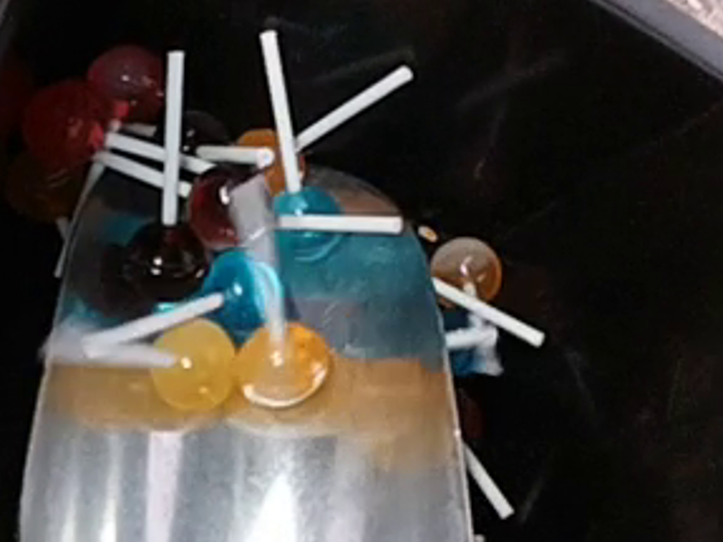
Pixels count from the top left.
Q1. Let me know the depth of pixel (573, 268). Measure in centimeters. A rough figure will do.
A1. Around 15 cm

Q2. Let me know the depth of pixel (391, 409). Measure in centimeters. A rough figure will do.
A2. Around 13 cm

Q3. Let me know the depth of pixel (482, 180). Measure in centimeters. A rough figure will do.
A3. Around 16 cm

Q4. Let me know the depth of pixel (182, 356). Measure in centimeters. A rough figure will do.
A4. Around 12 cm

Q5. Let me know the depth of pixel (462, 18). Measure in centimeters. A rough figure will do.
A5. Around 13 cm

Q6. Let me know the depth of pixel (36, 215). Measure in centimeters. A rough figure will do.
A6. Around 14 cm

